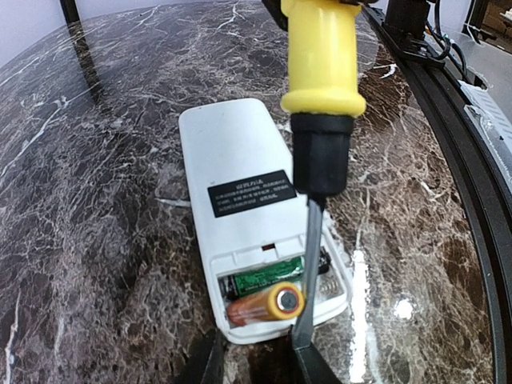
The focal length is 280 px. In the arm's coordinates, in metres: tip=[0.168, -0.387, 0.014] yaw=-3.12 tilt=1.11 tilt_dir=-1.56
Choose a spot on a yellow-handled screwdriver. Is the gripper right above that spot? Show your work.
Yellow-handled screwdriver: pixel (320, 72)
Spot straight below the gripper: (255, 338)
Gap right in the picture ≈ 0.014 m
Gap up in the picture ≈ 0.033 m
Picture right, in the arm's axes = (cos(yaw), sin(yaw)) = (cos(-3.12), sin(-3.12)) = (-1.000, -0.022)
Picture up, in the arm's axes = (-sin(yaw), cos(yaw)) = (0.022, -1.000)
Move = gap right * picture right + gap up * picture up = 0.014 * (-1.000, -0.022) + 0.033 * (0.022, -1.000) = (-0.013, -0.033) m
Goal = tip + move = (0.168, -0.387) + (-0.013, -0.033) = (0.155, -0.420) m
Distance to move = sqrt((-0.013)^2 + (-0.033)^2) = 0.035 m
Lined up (within 0.02 m)? 0.035 >= 0.02, so no
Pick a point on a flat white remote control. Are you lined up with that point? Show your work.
Flat white remote control: pixel (233, 153)
Spot straight below the gripper: (255, 338)
Gap right in the picture ≈ -0.009 m
Gap up in the picture ≈ 0.084 m
Picture right, in the arm's axes = (cos(yaw), sin(yaw)) = (cos(-3.12), sin(-3.12)) = (-1.000, -0.022)
Picture up, in the arm's axes = (-sin(yaw), cos(yaw)) = (0.022, -1.000)
Move = gap right * picture right + gap up * picture up = -0.009 * (-1.000, -0.022) + 0.084 * (0.022, -1.000) = (0.011, -0.084) m
Goal = tip + move = (0.168, -0.387) + (0.011, -0.084) = (0.179, -0.471) m
Distance to move = sqrt(0.011^2 + (-0.084)^2) = 0.085 m
Lined up (within 0.02 m)? 0.085 >= 0.02, so no
